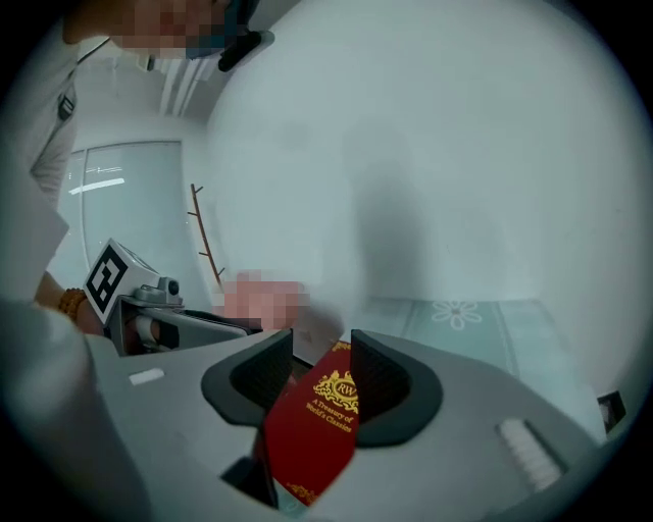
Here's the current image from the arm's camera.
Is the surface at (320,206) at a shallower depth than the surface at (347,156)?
no
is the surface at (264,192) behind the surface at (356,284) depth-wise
yes
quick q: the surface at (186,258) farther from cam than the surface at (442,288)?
yes
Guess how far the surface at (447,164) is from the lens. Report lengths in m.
The depth is 0.334 m.
